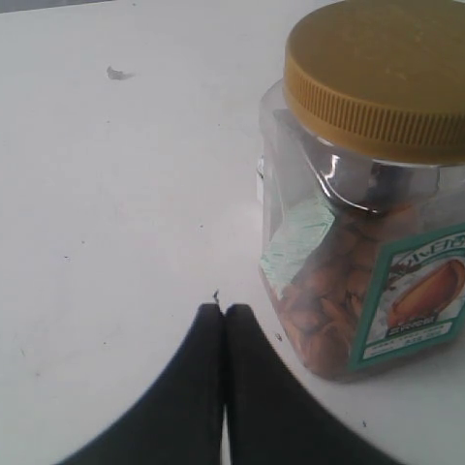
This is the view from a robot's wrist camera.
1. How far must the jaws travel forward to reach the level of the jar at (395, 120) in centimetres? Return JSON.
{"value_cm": 3.8}
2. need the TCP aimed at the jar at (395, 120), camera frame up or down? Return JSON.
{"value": "up"}
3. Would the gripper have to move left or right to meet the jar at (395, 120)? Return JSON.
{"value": "right"}
